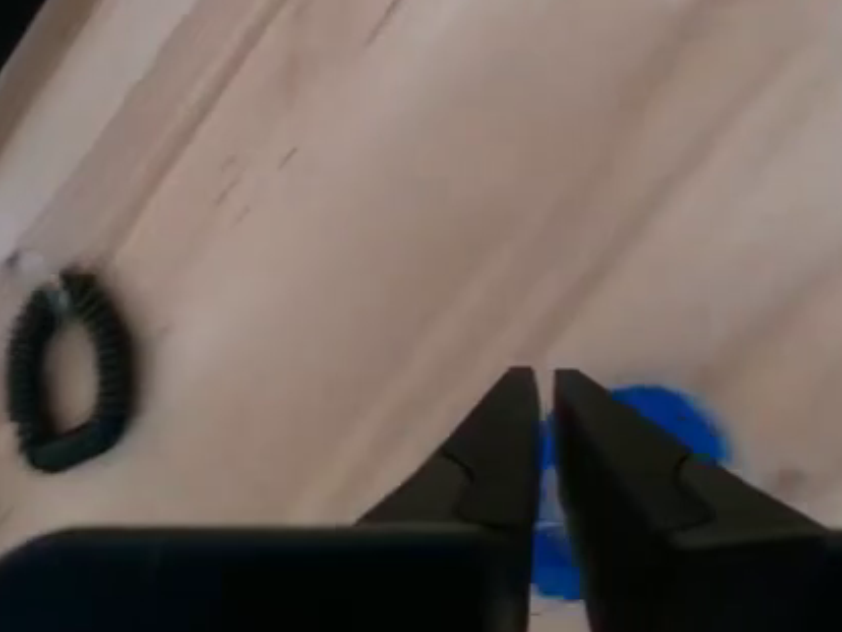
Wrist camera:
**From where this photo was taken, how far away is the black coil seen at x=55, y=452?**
Maybe 18.1 cm.

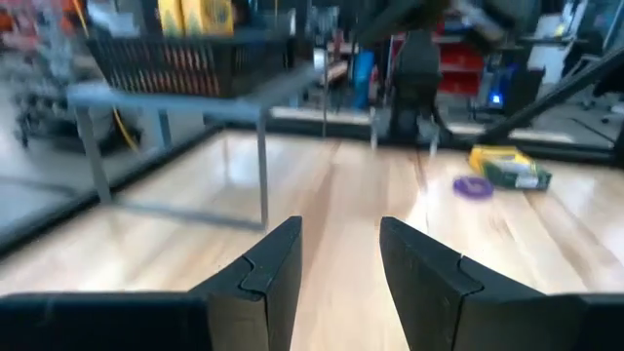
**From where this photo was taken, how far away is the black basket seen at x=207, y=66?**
Maybe 27.1 cm.

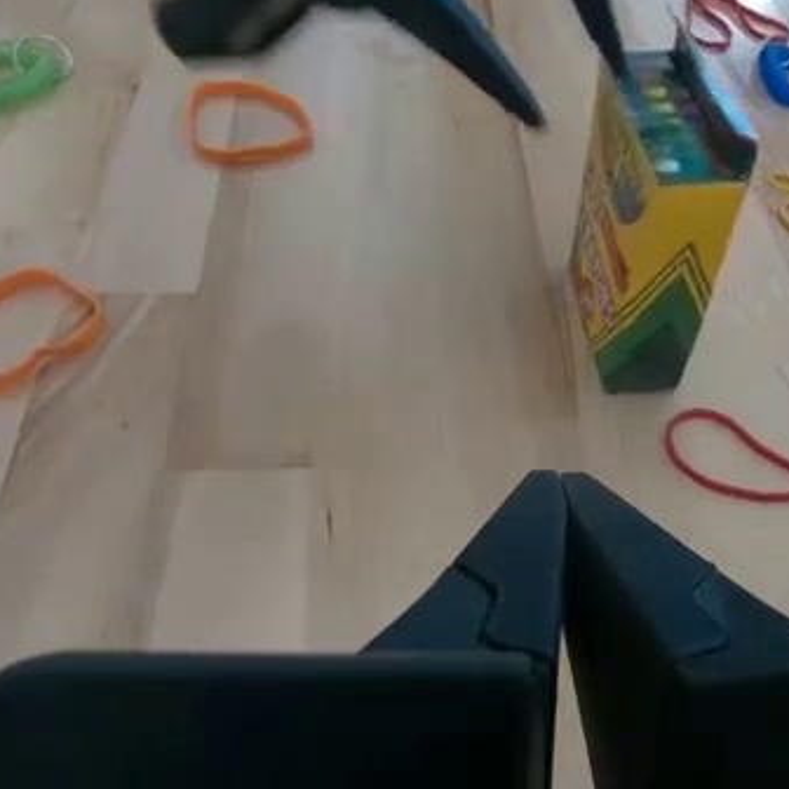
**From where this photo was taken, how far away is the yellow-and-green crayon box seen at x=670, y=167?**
Maybe 21.0 cm.

